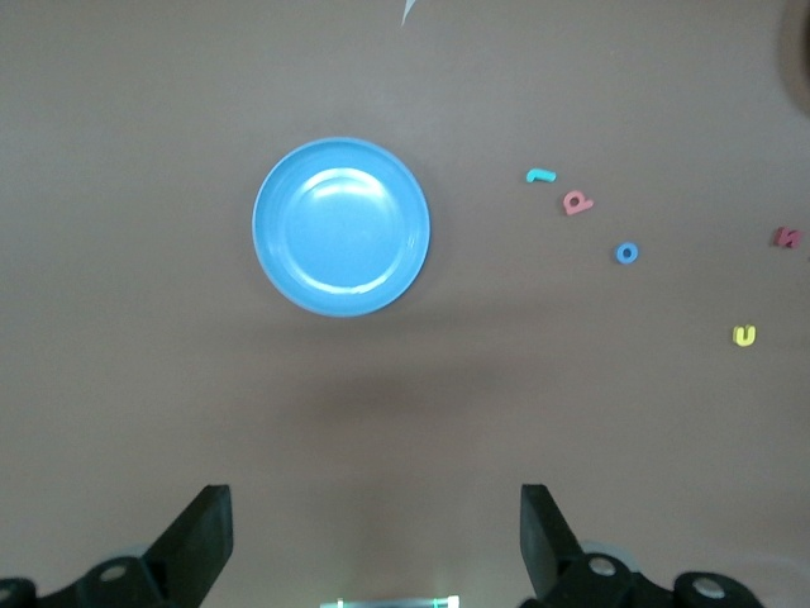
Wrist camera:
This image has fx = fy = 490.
Seen from the camera, the blue plate near (342, 221) lies at a depth of 22.3 inches.
The width across the blue plate near (342, 221) works out to 7.8 inches.
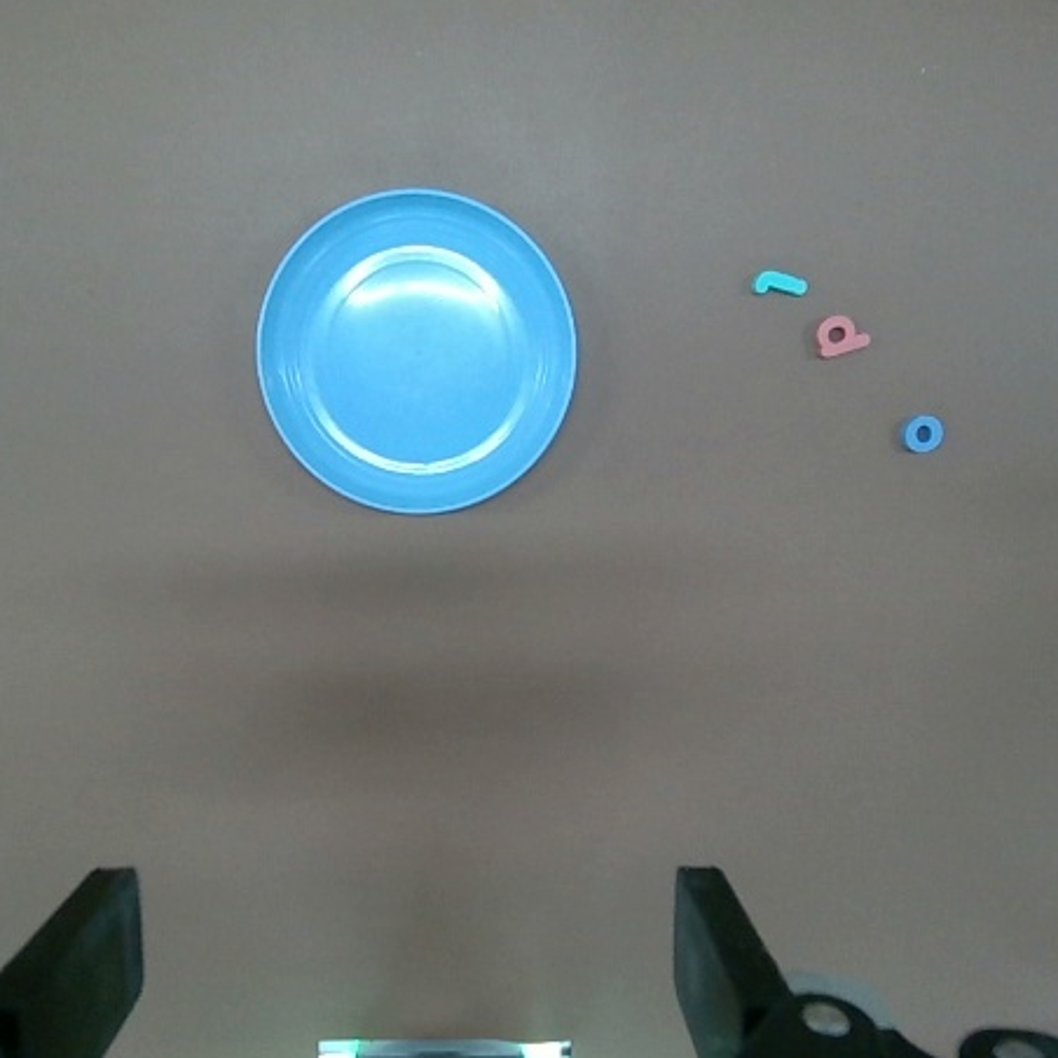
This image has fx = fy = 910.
Seen from the camera, the blue plate near (417, 328) lies at a depth of 22.7 inches.
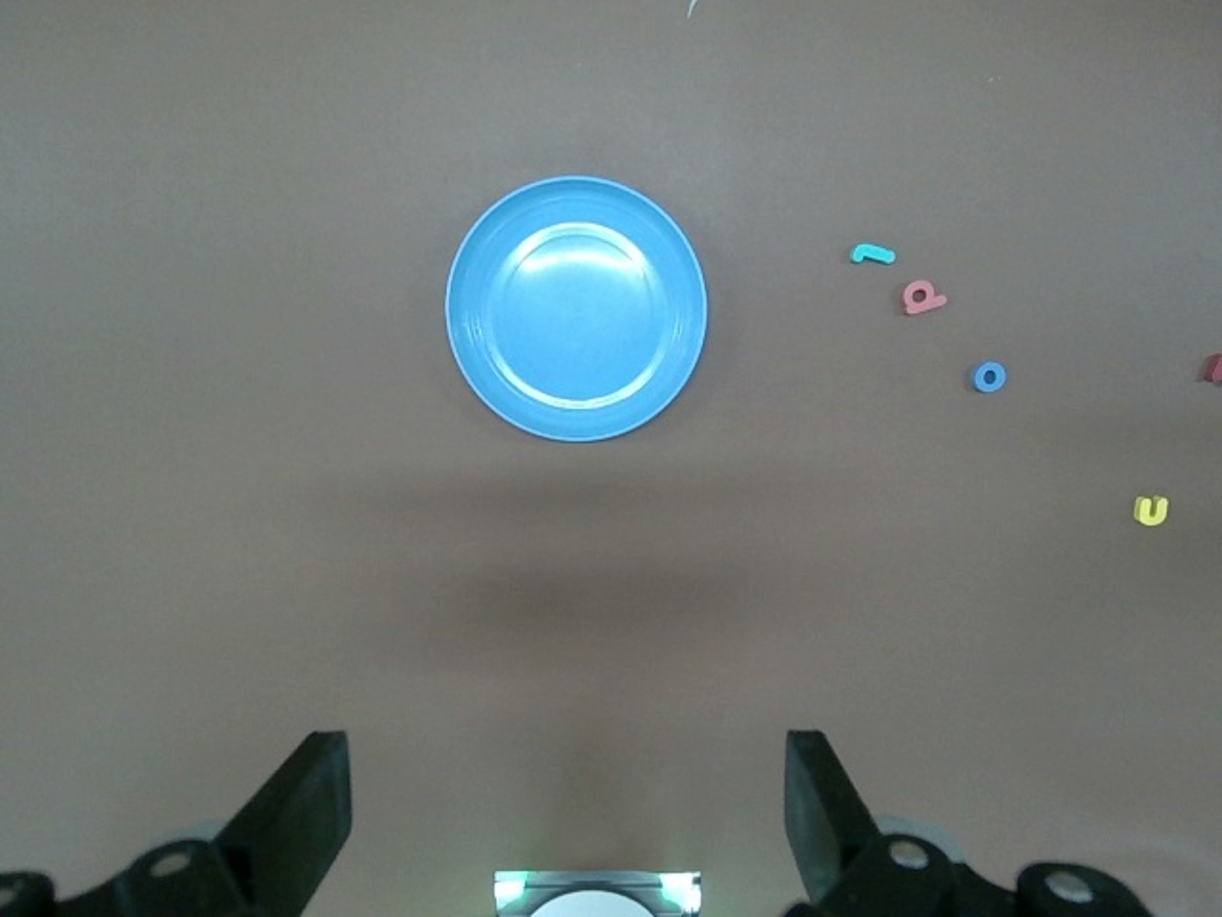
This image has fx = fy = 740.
Seen from the camera, the blue plate near (575, 297) lies at a depth of 22.7 inches.
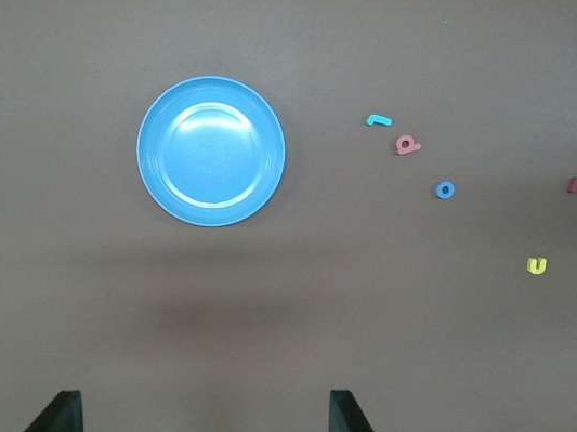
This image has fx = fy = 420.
Seen from the camera, the blue plate near (210, 144) lies at a depth of 22.7 inches.
